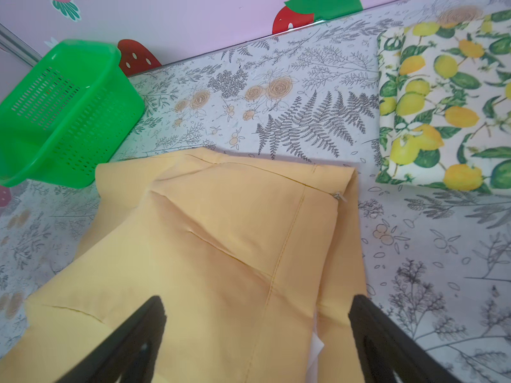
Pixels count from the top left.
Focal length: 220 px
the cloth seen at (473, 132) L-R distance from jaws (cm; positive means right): +17.2
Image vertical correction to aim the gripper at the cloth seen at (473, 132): up
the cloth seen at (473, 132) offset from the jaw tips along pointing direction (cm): 11.1
